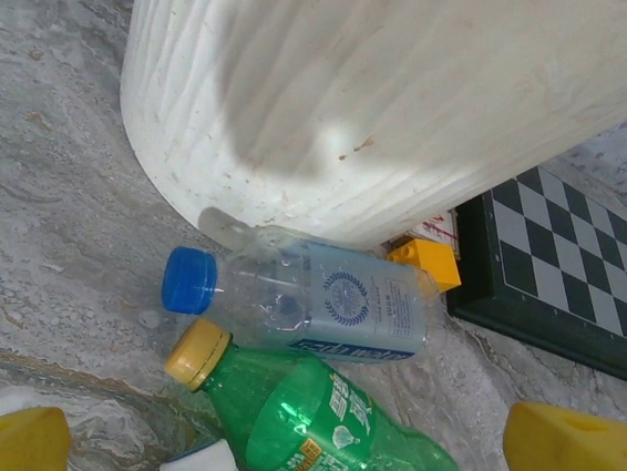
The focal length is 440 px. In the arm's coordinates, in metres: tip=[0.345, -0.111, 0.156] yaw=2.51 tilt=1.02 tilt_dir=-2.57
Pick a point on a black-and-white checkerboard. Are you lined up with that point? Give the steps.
Black-and-white checkerboard: at (561, 277)
Going straight down, the gripper lands at: (134, 461)
Gap right in the image ≈ 0.328 m
Gap up in the image ≈ 0.152 m
Image right, in the arm's axes = (cos(yaw), sin(yaw)) = (cos(2.51), sin(2.51)) = (-0.807, 0.590)
Image up, in the arm's axes = (-sin(yaw), cos(yaw)) = (-0.590, -0.807)
Move = gap right · image right + gap up · image up = 0.328 · (-0.807, 0.590) + 0.152 · (-0.590, -0.807) = (-0.354, 0.071) m
Goal = tip + move = (0.345, -0.111) + (-0.354, 0.071) = (-0.009, -0.040) m
Distance to move = √((-0.354)² + 0.071²) = 0.361 m
Lined up (within 0.02 m)? 0.361 ≥ 0.02, so no
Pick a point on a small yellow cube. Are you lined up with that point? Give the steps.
Small yellow cube: at (430, 260)
Going straight down, the gripper lands at: (134, 461)
Gap right in the image ≈ 0.178 m
Gap up in the image ≈ 0.134 m
Image right, in the arm's axes = (cos(yaw), sin(yaw)) = (cos(2.51), sin(2.51)) = (-0.807, 0.590)
Image up, in the arm's axes = (-sin(yaw), cos(yaw)) = (-0.590, -0.807)
Move = gap right · image right + gap up · image up = 0.178 · (-0.807, 0.590) + 0.134 · (-0.590, -0.807) = (-0.223, -0.003) m
Goal = tip + move = (0.345, -0.111) + (-0.223, -0.003) = (0.122, -0.114) m
Distance to move = √((-0.223)² + (-0.003)²) = 0.223 m
Lined up (within 0.02 m)? 0.223 ≥ 0.02, so no
